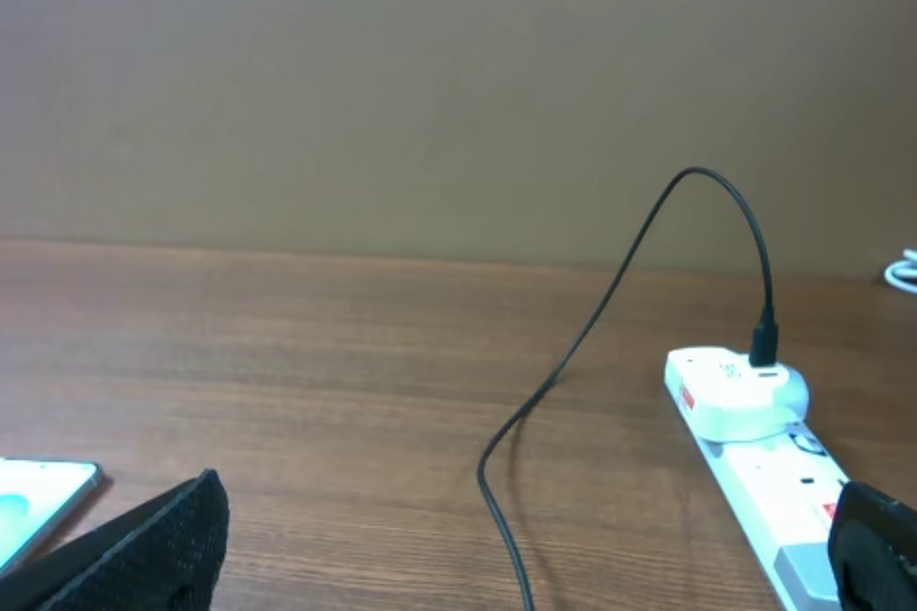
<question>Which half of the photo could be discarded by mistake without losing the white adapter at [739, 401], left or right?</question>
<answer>left</answer>
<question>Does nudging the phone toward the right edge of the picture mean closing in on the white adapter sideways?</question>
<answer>yes</answer>
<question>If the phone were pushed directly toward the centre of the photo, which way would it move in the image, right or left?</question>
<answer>right</answer>
